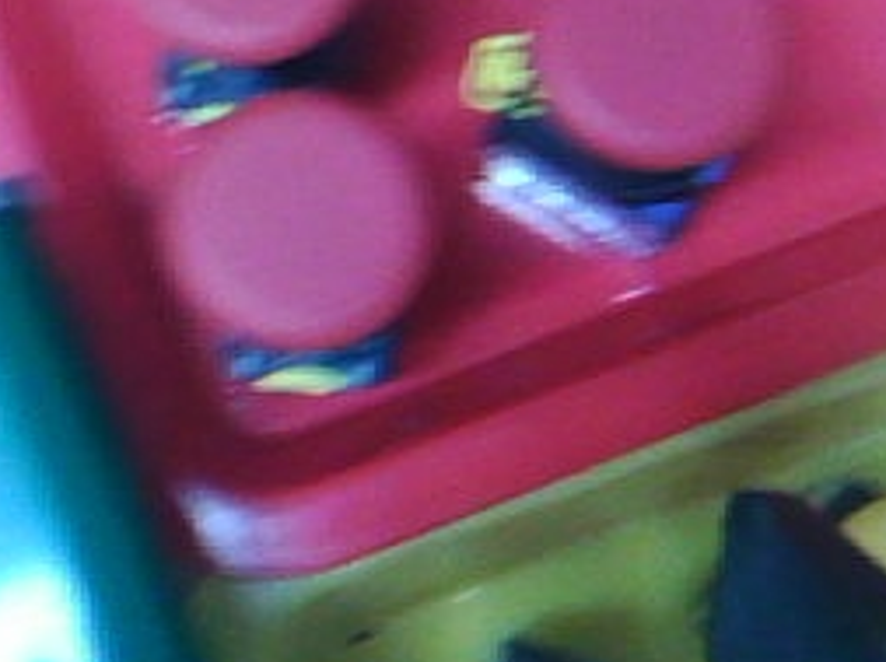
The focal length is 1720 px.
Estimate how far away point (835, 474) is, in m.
0.31
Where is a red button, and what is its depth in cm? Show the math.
Position in the image: (302, 236)
Endpoints: (196, 154), (406, 299)
Apparent size = √((406 − 196)² + (299 − 154)²) = 255 px
Actual size ≈ 3.7 cm
Distance = focal length × actual size ÷ apparent size = 1720 × 3.7 ÷ 255 = 25.0 cm
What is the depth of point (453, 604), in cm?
30.7
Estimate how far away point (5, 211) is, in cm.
25.9
